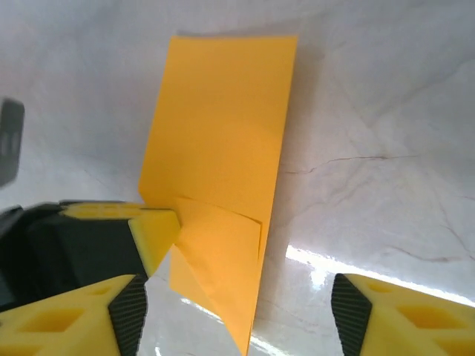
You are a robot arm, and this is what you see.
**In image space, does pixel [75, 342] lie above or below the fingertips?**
below

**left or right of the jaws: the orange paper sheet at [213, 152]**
left

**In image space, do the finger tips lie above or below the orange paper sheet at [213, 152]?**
below

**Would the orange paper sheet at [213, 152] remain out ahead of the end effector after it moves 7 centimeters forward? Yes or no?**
yes

